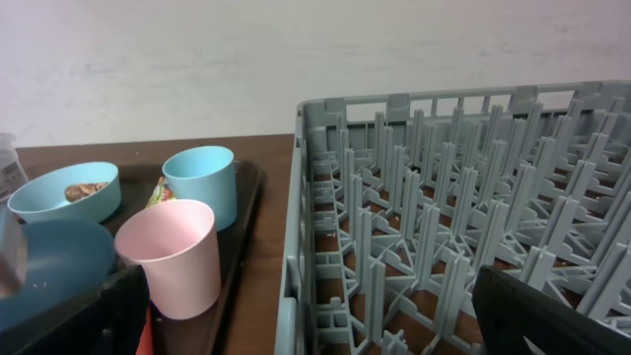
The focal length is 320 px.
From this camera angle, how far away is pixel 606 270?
0.226 m

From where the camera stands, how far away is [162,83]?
58.7cm

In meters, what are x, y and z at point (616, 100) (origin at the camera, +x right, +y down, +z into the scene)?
(0.441, -0.110, 0.460)

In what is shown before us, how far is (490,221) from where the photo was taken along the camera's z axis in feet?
0.842

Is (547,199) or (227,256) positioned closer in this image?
(227,256)

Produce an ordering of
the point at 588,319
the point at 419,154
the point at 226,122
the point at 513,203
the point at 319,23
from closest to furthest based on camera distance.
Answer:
the point at 588,319
the point at 513,203
the point at 419,154
the point at 319,23
the point at 226,122

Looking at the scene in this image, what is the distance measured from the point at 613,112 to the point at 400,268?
1.388 ft

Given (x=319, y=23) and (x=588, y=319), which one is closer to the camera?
(x=588, y=319)

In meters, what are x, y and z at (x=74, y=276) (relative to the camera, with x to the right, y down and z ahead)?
(-0.223, 0.094, 0.297)

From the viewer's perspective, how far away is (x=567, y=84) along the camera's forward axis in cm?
45.6

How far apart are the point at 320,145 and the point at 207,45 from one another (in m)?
0.269

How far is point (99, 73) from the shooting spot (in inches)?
22.96

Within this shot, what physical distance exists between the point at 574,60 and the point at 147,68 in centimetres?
74.6

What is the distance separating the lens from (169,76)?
58.1 cm

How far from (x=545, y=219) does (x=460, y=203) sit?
11.2 cm

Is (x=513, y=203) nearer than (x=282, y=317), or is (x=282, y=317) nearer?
(x=282, y=317)

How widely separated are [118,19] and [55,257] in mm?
423

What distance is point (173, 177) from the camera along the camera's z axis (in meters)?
0.333

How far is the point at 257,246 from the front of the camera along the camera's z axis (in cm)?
35.7

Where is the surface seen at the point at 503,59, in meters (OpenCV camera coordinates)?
(0.327, -0.199, 0.543)

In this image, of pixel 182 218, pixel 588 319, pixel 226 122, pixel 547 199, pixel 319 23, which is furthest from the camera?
pixel 226 122

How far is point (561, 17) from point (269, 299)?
2.010 feet

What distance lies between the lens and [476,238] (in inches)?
12.89
